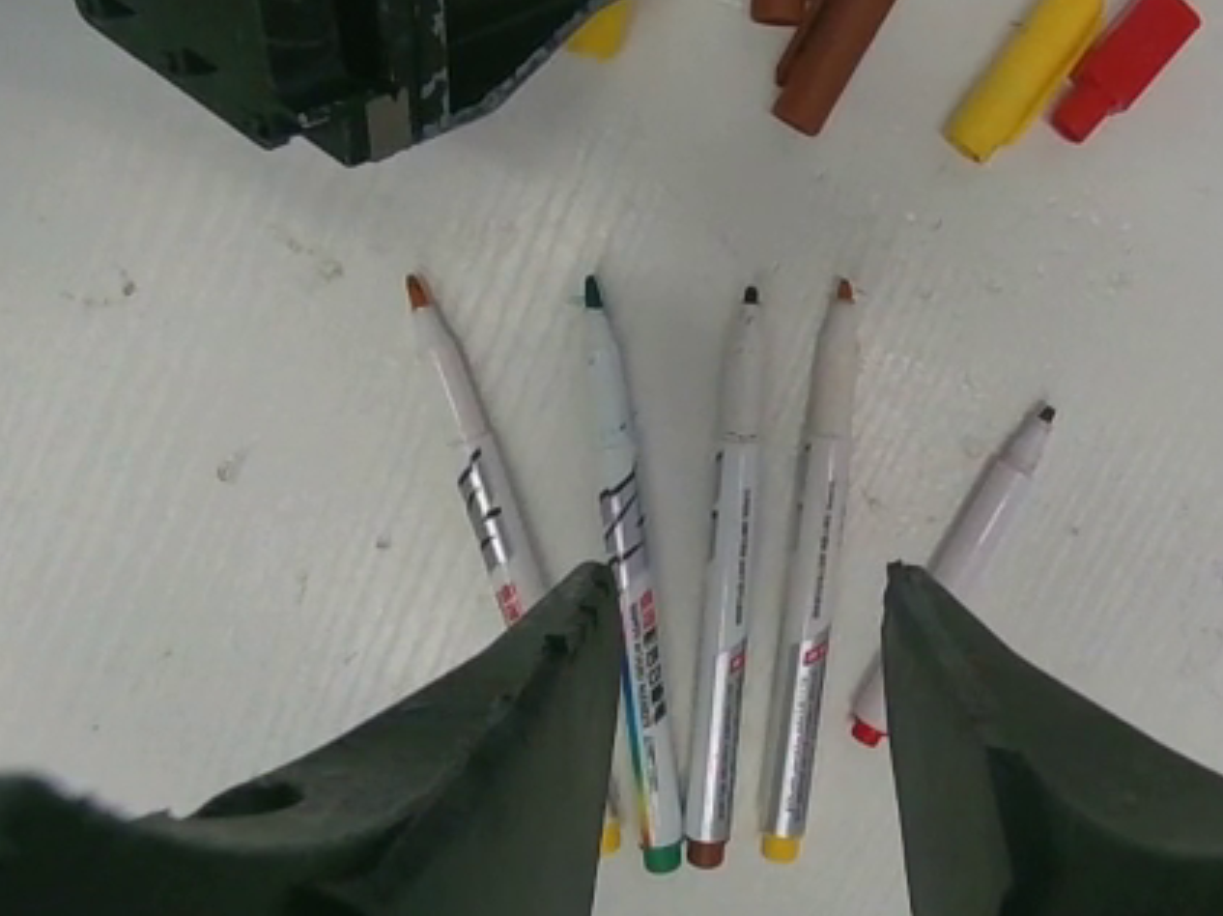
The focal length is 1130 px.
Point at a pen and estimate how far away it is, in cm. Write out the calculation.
Pixel: (743, 381)
Edges: (704, 868), (753, 288)
Size in pixels = √((753 − 704)² + (868 − 288)²) = 582 px
Physical size ≈ 13.2 cm
Depth = focal length × physical size / size in pixels = 1130 × 13.2 / 582 = 25.6 cm
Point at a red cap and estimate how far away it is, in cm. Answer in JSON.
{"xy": [1154, 24], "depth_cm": 22.7}
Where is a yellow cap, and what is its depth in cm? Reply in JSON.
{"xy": [1012, 91], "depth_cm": 22.9}
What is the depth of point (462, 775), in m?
0.080
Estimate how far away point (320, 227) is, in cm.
23.5
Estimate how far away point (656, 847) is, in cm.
25.6
